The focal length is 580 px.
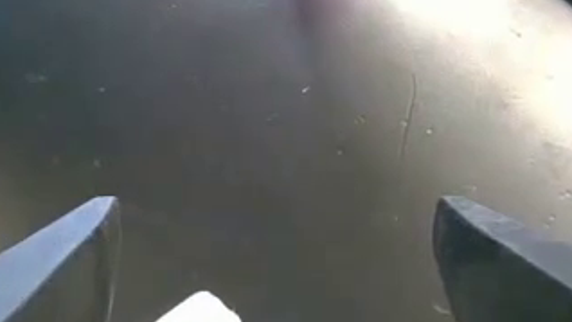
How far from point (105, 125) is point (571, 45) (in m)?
0.25

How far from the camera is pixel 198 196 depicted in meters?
0.24

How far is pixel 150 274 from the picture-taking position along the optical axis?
0.746 feet

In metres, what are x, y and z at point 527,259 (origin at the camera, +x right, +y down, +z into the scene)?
(0.033, 0.013, 0.083)

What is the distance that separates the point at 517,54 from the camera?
31.3cm

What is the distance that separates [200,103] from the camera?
0.869 feet

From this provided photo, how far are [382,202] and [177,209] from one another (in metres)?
0.09

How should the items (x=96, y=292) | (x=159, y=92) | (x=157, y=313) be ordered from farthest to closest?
1. (x=159, y=92)
2. (x=157, y=313)
3. (x=96, y=292)

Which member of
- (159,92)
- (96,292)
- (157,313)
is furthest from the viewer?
(159,92)

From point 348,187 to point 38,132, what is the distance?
0.14m

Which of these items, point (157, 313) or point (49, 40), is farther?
point (49, 40)

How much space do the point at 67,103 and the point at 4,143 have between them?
32mm

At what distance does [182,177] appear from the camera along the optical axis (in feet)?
0.81

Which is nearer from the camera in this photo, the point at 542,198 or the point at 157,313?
the point at 157,313

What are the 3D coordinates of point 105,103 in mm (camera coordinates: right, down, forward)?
(-82, -26, 256)

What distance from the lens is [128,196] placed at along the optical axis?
0.24m

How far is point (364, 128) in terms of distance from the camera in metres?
0.28

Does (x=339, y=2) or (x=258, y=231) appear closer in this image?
(x=258, y=231)

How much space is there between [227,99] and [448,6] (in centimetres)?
13.8

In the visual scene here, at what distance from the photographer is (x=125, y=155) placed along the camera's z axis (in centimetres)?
24.7

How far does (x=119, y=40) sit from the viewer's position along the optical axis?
272 millimetres

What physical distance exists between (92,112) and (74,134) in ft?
0.04

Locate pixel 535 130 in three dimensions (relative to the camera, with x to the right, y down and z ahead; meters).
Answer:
(0.120, -0.015, 0.293)
